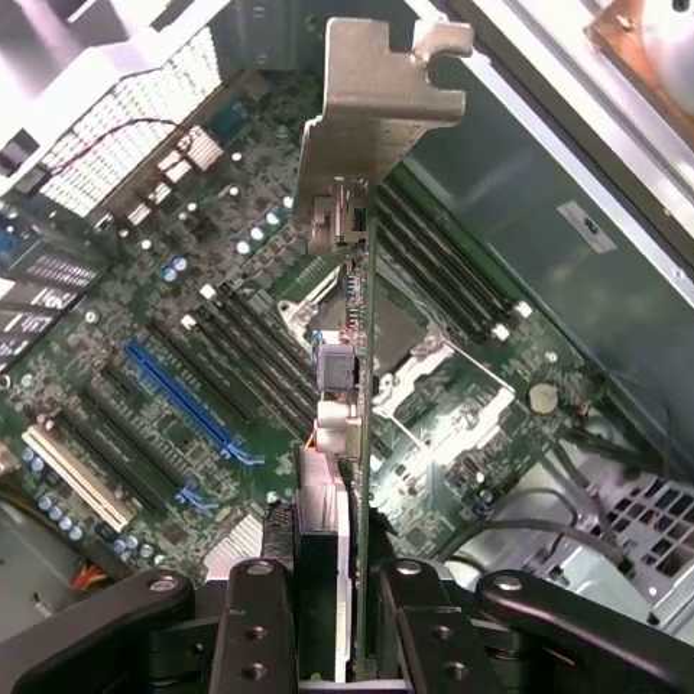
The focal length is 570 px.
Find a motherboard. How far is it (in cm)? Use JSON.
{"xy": [152, 420], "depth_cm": 36.8}
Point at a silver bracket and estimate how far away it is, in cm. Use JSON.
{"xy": [380, 104], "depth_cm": 9.7}
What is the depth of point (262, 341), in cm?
36.7
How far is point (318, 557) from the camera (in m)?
0.12
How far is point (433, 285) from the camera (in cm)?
36.8
